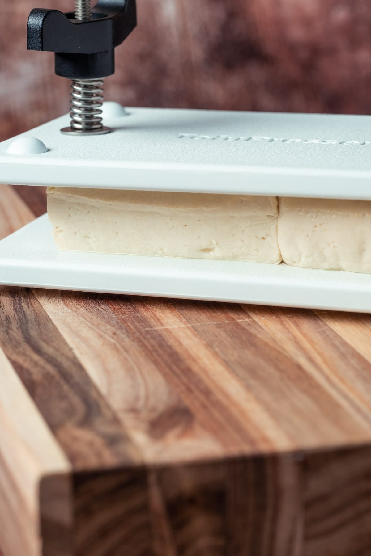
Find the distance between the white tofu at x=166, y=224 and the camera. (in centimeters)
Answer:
39.5 cm, roughly.
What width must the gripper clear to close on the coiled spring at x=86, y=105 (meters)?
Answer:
0.012 m or so.
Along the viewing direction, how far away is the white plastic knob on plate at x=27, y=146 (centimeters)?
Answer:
I'd say 38.9 cm.
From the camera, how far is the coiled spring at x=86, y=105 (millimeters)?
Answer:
It's about 431 mm away.
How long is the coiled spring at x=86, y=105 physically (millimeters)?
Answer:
20 mm.
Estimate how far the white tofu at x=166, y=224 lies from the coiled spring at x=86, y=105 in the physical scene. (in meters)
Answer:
It comes to 0.068 m.
